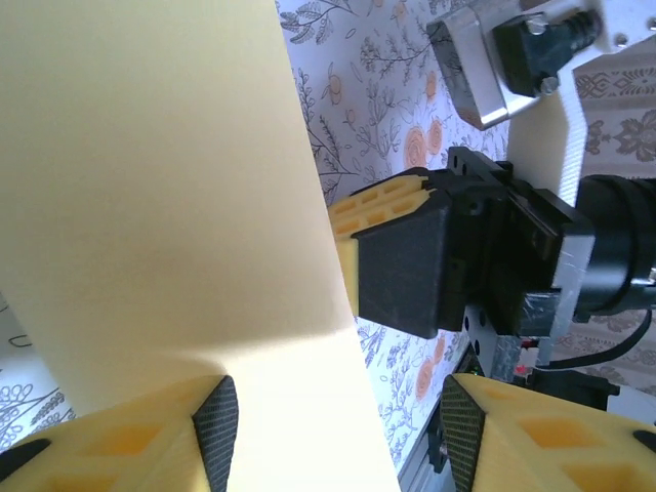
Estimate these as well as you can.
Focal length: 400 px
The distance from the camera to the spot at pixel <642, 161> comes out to 54 cm.
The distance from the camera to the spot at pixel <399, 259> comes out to 15 cm.
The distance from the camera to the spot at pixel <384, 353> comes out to 28 cm.
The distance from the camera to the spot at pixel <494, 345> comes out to 14 cm.
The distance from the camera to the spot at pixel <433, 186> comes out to 16 cm.
